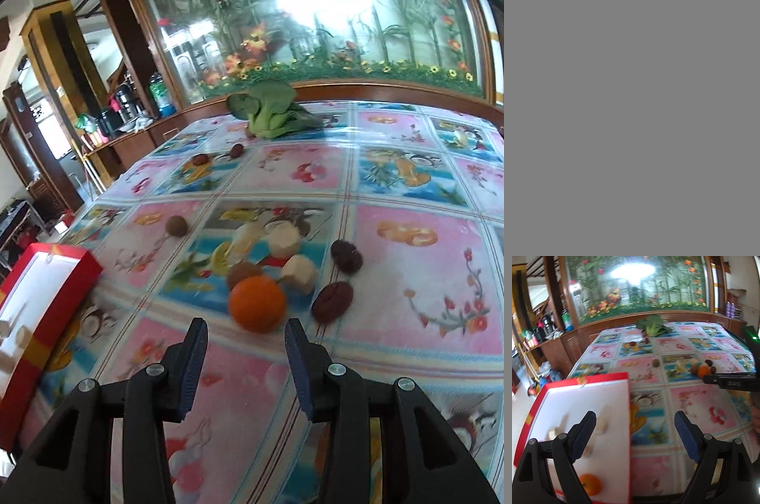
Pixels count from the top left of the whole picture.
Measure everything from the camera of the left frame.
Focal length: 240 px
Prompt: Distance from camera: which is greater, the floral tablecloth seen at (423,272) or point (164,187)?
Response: Point (164,187).

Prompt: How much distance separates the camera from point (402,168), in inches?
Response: 8.8 inches.

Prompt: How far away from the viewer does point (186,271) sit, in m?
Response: 0.196 meters.

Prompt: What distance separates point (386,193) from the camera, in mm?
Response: 199 millimeters.

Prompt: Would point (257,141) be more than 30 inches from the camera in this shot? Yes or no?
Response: No.

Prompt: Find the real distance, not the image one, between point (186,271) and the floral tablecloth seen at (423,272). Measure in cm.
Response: 18.5 centimeters.

